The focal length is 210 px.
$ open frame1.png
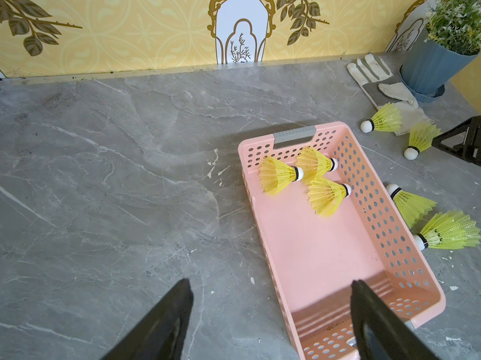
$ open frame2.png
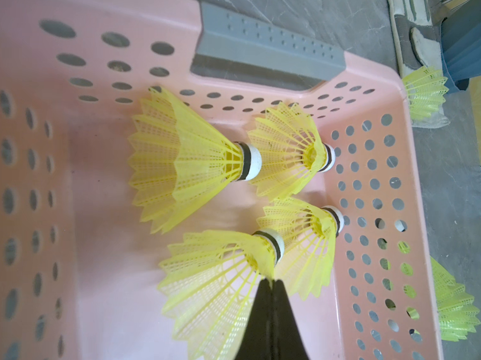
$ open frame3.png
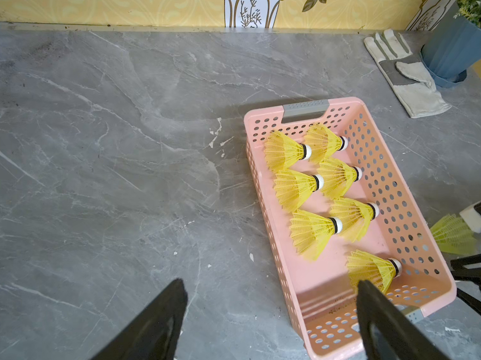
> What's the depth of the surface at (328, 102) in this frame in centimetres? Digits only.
32.3
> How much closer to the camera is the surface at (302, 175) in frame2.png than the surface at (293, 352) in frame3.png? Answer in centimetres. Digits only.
13.1
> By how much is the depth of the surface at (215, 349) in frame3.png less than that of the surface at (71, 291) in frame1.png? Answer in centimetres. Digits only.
4.7
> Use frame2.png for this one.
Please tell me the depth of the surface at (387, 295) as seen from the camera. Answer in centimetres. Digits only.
15.7
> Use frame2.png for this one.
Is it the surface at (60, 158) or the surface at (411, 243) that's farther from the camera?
surface at (411, 243)
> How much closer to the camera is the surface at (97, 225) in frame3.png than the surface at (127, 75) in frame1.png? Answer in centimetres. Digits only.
17.8
